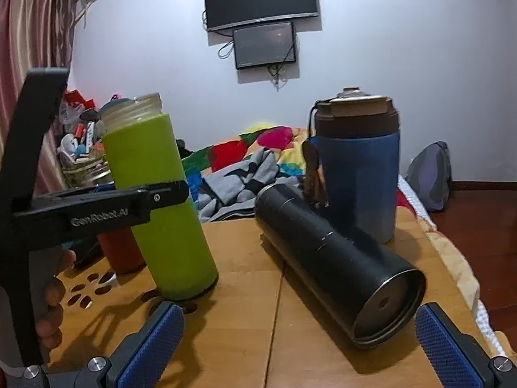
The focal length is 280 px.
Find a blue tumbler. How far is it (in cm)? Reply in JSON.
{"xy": [356, 141], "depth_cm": 22.2}
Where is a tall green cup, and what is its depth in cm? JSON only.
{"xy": [139, 141], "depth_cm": 17.3}
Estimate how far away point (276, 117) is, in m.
1.798
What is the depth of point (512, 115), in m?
1.604
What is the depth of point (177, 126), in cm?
182.4
